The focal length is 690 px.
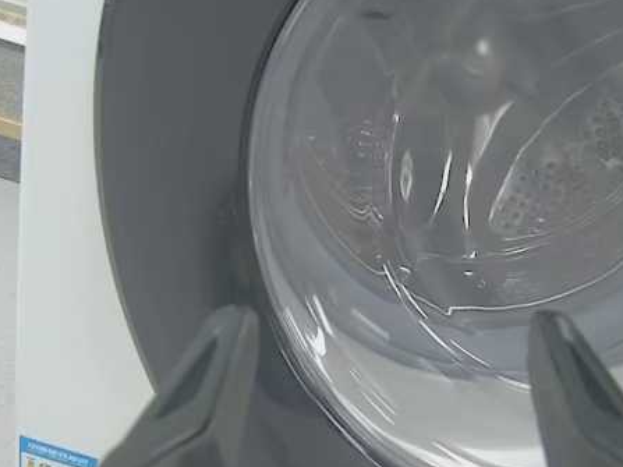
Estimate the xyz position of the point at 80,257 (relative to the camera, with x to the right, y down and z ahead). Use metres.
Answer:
(-0.156, 0.017, 0.495)

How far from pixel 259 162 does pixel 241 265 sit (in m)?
0.065

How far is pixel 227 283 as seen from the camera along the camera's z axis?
0.436 metres

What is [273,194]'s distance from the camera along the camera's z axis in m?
0.448

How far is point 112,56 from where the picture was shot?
1.263 feet

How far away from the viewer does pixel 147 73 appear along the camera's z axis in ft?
1.287

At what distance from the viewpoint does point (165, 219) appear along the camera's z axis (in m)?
0.431

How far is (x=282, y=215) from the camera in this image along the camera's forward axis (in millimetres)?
446

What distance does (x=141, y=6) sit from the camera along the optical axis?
14.72 inches

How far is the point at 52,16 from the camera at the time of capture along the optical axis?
409mm

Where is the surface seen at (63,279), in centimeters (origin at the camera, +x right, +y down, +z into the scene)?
(-17.2, 3.3, 50.9)

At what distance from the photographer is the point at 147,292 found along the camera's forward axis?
45.2 cm

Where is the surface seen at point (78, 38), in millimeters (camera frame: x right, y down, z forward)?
(-130, -110, 412)

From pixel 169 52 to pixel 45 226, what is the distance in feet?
0.554
